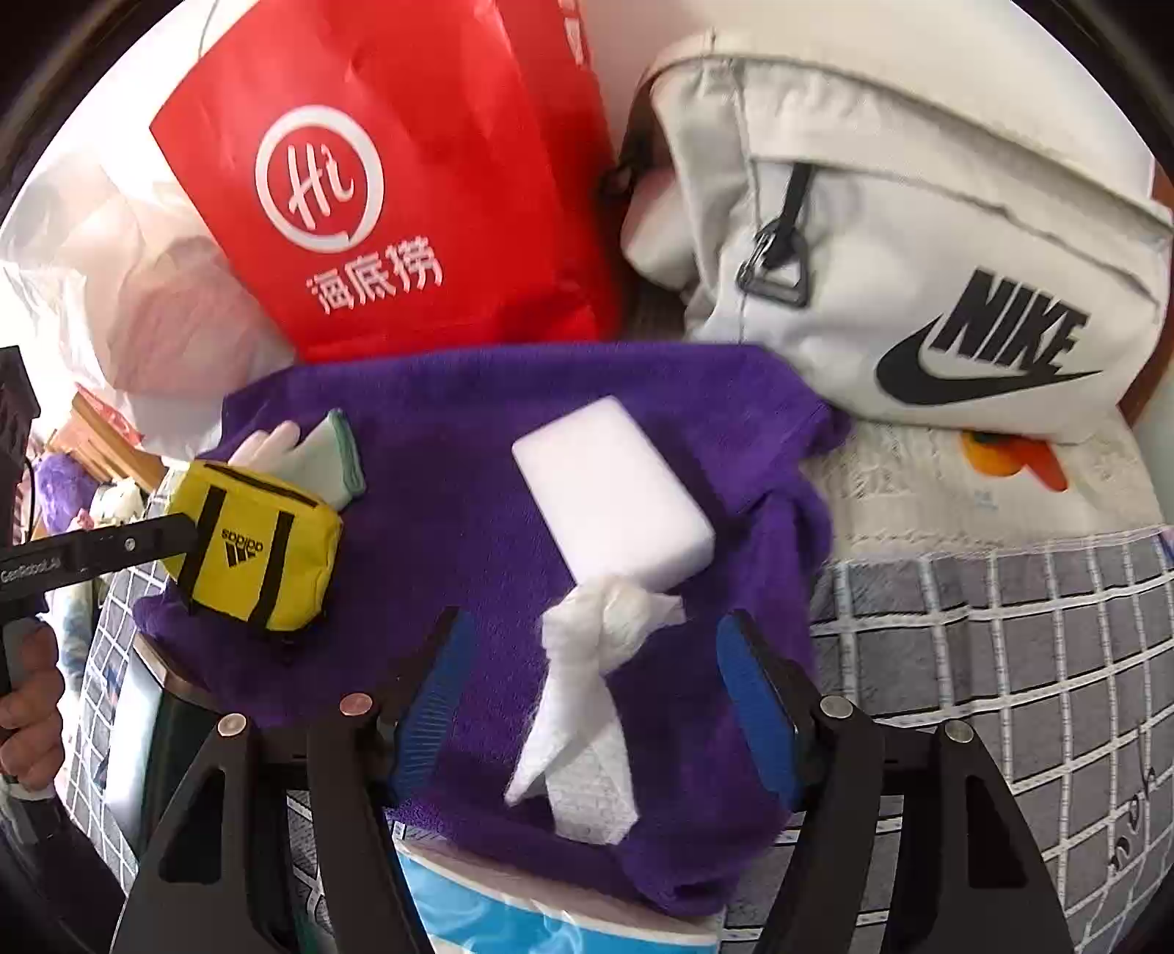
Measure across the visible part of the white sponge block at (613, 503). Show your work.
Physical span ~ 4.9 cm
Opposite edges: (552, 535), (673, 473)
Apparent span = sqrt((673 - 552)**2 + (535 - 473)**2) = 136 px
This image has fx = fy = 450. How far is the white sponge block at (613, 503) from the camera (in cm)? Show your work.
Depth = focal length * physical span / apparent span = 450 * 4.9 / 136 = 16.2 cm
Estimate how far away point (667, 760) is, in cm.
12.7
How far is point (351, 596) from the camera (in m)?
0.194
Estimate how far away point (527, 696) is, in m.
0.158
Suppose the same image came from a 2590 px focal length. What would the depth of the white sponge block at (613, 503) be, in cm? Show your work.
Depth = focal length * physical span / apparent span = 2590 * 4.9 / 136 = 93.3 cm
